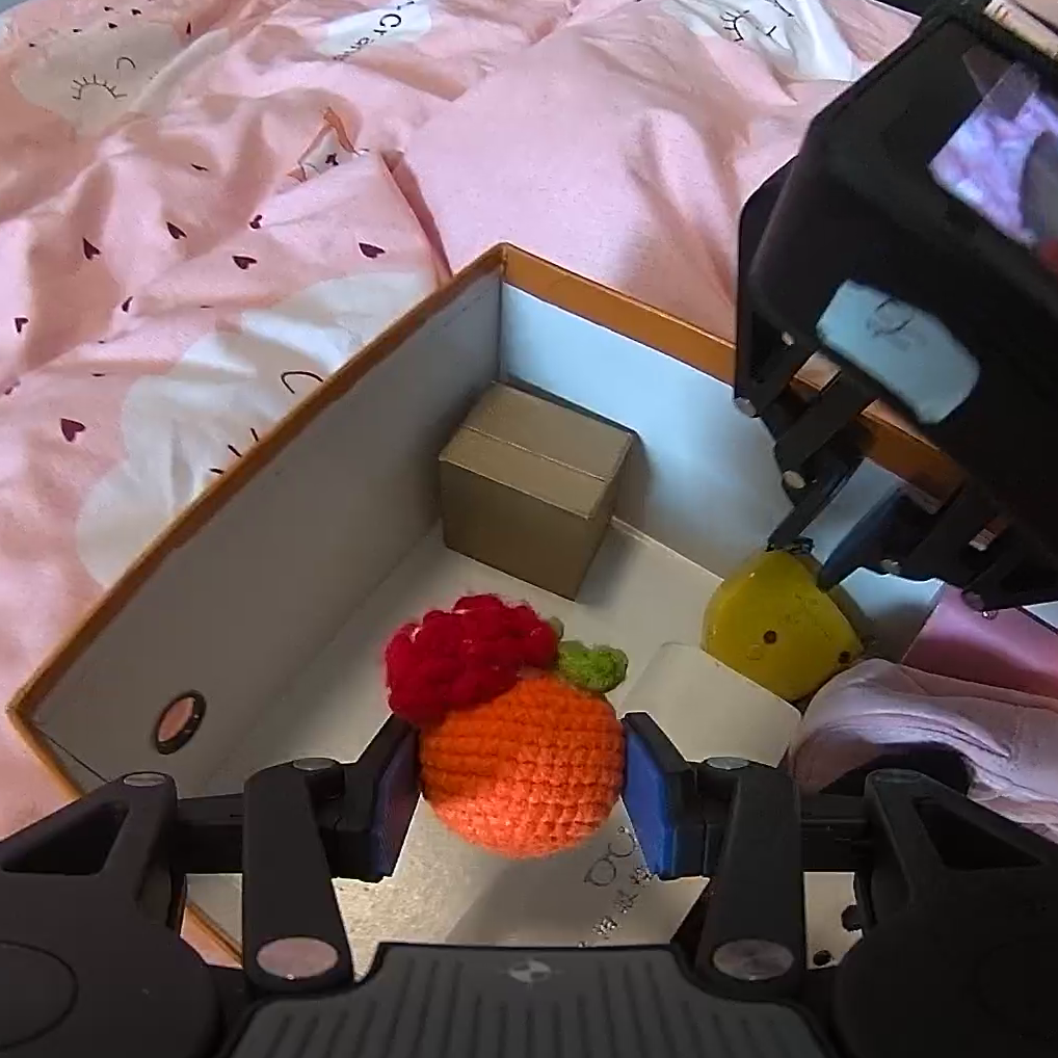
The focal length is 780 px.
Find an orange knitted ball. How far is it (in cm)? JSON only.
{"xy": [522, 770], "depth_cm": 12.6}
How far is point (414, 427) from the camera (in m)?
0.265
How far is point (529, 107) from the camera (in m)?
0.366
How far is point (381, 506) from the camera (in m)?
0.271
